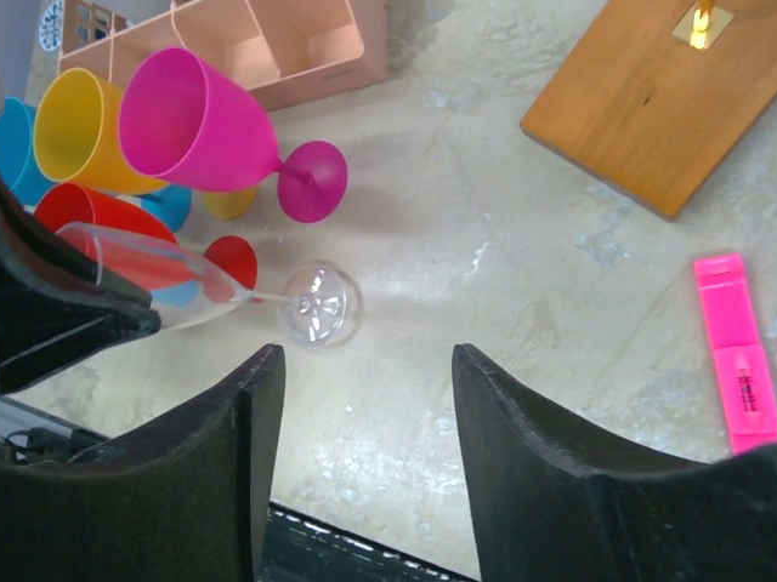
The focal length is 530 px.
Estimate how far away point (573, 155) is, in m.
0.351
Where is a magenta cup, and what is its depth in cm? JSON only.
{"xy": [198, 140], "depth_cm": 31.1}
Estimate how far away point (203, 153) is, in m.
0.321
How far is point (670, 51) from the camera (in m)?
0.328
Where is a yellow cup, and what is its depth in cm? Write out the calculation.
Position in the image: (73, 120)
Edge pixels: (57, 77), (109, 191)
Apparent span = √((109 - 57)² + (191 - 77)²) = 125 px
True span ≈ 9.1 cm
Depth = focal length × true span / apparent span = 530 × 9.1 / 125 = 38.6 cm
